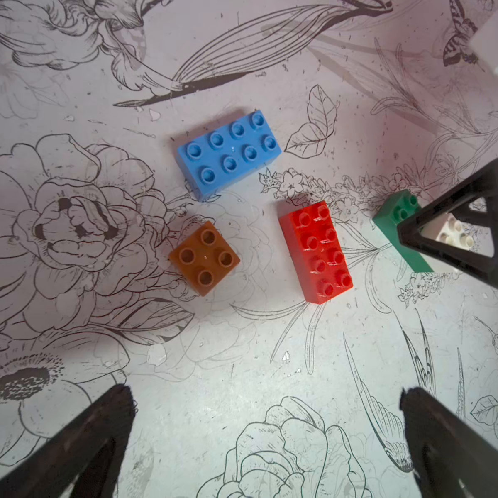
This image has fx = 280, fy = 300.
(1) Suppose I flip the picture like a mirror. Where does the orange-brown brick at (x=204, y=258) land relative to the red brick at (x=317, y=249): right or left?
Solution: right
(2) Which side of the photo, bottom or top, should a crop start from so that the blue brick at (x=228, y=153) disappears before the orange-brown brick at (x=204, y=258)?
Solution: top
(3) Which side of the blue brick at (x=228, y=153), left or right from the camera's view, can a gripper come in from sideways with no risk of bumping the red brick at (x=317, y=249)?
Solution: left
